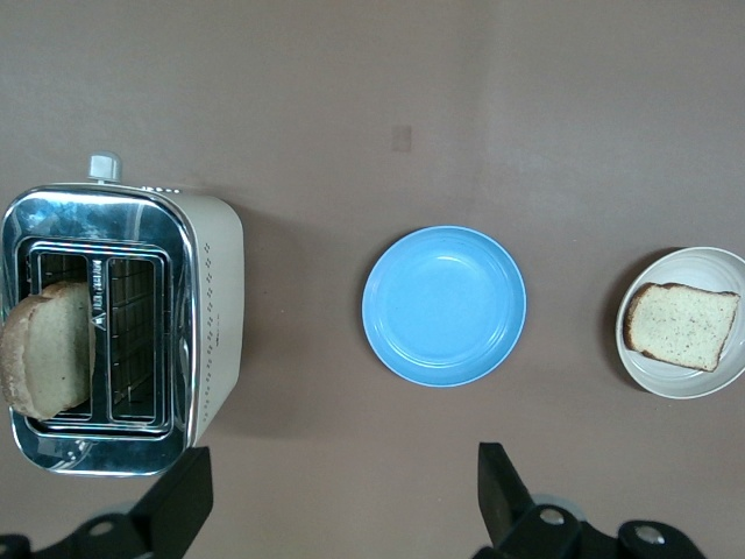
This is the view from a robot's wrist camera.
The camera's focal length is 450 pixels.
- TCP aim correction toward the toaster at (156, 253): 16 centimetres to the left, 7 centimetres up
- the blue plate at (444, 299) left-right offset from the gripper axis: 9 centimetres to the right
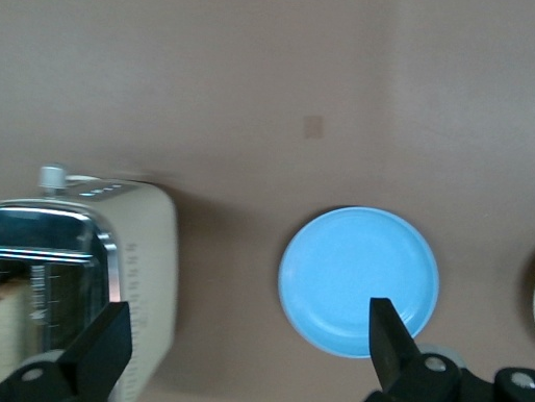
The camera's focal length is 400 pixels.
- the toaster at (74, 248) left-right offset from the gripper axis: 18 centimetres to the left
